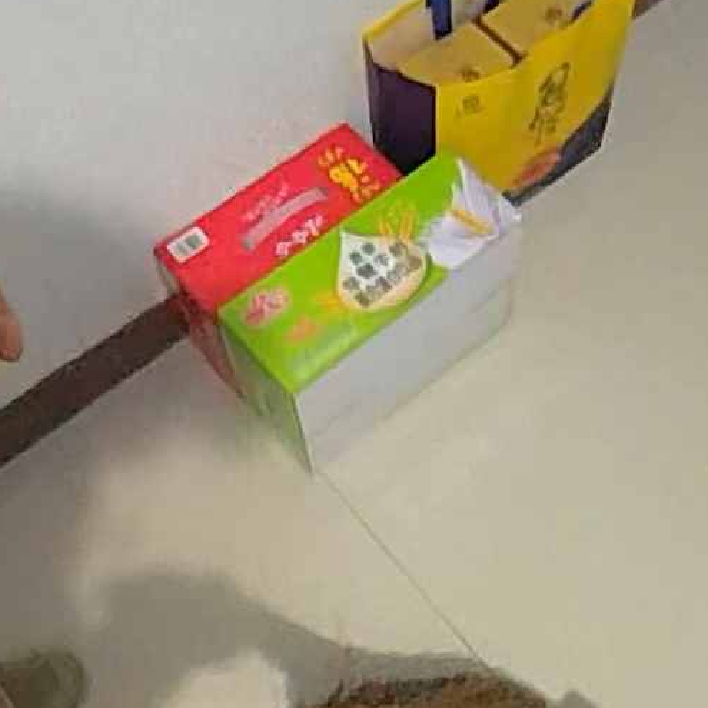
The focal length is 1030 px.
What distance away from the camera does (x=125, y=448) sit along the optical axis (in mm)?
1297

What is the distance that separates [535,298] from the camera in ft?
4.639

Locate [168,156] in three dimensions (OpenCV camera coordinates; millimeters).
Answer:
(-196, -209, 1087)

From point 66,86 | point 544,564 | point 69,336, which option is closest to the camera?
point 66,86

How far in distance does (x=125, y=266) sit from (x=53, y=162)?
0.200m

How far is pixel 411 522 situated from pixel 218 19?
0.623 meters

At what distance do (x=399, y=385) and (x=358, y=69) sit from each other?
0.380 m

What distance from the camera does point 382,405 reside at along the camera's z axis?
126.9 cm

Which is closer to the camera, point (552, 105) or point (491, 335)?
point (552, 105)

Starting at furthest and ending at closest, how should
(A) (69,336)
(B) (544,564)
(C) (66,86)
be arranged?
(B) (544,564) → (A) (69,336) → (C) (66,86)

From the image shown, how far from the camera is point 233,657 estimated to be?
1170 millimetres

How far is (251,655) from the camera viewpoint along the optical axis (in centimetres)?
116.9

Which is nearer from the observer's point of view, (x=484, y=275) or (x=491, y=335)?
(x=484, y=275)

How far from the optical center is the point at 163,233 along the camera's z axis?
115.1 centimetres

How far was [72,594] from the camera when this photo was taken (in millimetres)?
1210

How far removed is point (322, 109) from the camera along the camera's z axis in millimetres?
1201

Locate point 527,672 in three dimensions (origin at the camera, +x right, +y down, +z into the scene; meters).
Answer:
(0.199, 0.366, 1.198)

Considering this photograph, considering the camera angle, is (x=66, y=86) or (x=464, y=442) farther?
(x=464, y=442)

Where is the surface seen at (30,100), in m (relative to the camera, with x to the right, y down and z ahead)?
(-0.281, -0.220, 0.896)

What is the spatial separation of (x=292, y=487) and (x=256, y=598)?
0.455 feet

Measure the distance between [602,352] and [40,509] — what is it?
2.482 feet

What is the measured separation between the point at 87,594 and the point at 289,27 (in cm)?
67.9

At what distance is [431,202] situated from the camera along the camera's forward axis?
1121 millimetres
